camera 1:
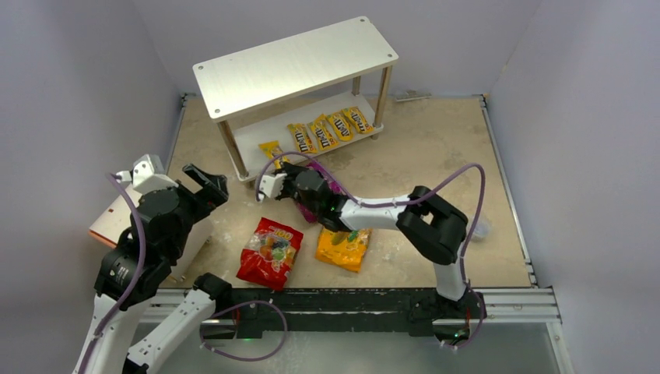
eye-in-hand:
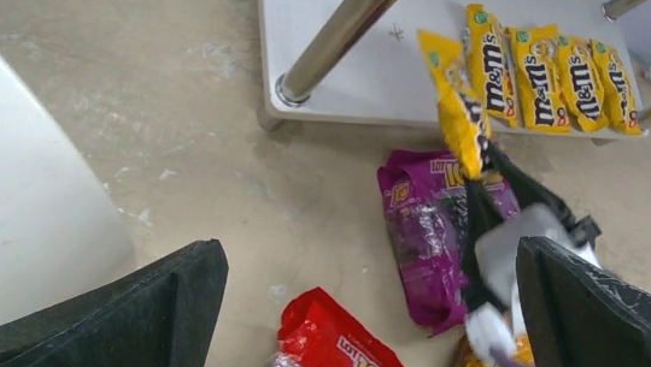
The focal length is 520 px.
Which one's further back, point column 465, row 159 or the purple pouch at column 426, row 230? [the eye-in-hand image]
purple pouch at column 426, row 230

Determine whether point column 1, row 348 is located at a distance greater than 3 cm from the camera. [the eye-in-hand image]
Yes

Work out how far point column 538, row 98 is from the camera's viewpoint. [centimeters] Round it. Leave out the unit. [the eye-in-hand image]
51

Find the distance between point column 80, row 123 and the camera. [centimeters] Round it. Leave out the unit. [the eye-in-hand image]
43

